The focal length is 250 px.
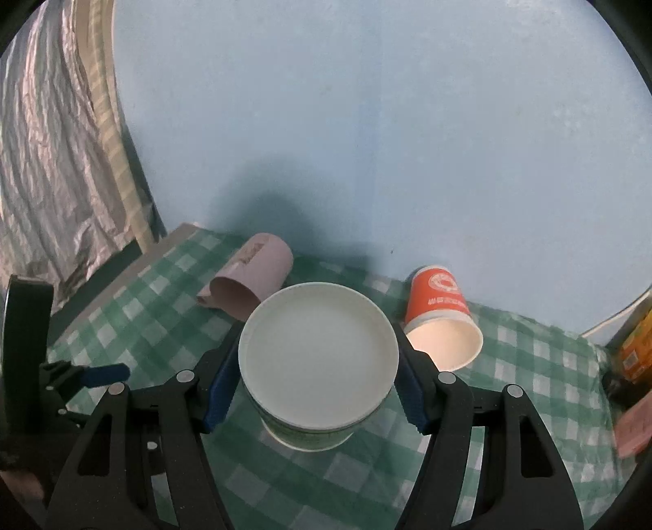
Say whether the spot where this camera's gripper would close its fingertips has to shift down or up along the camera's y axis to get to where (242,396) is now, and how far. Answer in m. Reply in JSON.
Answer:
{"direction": "down", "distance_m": 0.096}

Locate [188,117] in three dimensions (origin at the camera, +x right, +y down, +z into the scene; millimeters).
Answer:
(-207, -238, 317)

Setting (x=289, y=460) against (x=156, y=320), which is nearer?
(x=289, y=460)

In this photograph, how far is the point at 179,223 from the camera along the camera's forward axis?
0.509 m

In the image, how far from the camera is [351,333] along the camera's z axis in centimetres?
9.9

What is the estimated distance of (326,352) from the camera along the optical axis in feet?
0.307

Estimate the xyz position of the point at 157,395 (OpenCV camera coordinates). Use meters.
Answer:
(-0.056, 0.046, 0.068)

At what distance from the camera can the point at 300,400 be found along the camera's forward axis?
3.16 inches

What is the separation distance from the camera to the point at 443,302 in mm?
218

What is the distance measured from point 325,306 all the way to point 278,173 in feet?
0.854

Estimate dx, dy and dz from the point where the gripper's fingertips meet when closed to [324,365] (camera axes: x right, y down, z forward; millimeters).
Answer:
(2, 1, -39)

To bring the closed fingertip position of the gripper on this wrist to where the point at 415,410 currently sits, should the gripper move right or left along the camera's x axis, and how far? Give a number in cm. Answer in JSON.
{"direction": "right", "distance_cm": 3.3}

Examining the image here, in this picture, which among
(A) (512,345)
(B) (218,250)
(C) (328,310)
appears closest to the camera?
(C) (328,310)

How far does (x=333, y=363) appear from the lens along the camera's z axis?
3.57 inches

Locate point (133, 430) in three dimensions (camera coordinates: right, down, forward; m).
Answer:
(-0.061, 0.055, 0.053)

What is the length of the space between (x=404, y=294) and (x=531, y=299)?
19.7 cm

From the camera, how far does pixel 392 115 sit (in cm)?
21.6

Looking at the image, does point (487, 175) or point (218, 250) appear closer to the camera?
point (487, 175)

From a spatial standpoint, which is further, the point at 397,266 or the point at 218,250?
the point at 218,250

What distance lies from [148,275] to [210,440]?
0.289 m

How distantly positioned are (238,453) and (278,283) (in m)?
0.194

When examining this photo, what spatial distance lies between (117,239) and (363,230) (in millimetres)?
552

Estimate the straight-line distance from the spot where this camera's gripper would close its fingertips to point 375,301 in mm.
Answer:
205

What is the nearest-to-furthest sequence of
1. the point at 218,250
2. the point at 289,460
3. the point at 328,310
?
1. the point at 328,310
2. the point at 289,460
3. the point at 218,250

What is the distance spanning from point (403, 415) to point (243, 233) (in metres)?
0.364

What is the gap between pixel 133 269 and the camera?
0.365m

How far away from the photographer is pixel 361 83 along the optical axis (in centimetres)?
20.6
